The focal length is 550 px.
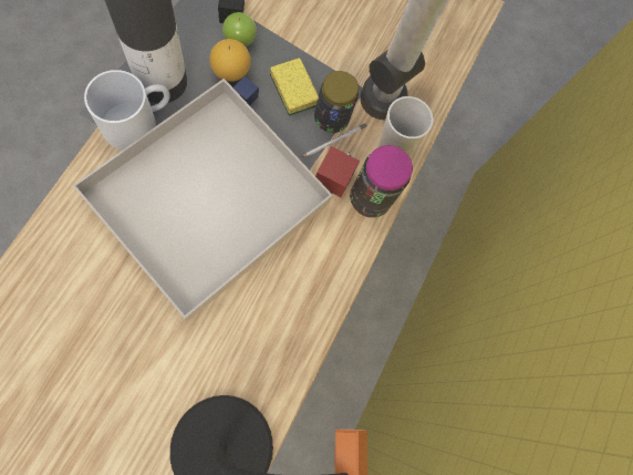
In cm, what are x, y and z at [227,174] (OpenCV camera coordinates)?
(-15.1, -10.7, 93.7)

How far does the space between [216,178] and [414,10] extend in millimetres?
411

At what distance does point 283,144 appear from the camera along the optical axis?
923mm

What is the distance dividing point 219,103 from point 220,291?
0.337 m

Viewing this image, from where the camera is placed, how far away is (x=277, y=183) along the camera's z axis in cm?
94.3

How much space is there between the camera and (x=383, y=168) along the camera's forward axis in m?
0.819

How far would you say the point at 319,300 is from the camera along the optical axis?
90.2 centimetres

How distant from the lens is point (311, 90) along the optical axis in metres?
0.973

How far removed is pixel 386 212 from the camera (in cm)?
94.6

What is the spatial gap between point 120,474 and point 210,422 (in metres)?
0.146

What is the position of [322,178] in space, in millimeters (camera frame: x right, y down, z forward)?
(10, -97, 916)

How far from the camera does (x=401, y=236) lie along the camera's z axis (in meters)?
1.659

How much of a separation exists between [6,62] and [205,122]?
1.079m

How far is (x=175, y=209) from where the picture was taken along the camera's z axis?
91.1 centimetres

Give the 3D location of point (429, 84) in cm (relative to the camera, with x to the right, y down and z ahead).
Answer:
(21.2, -28.6, 103.4)

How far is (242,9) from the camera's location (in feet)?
3.312
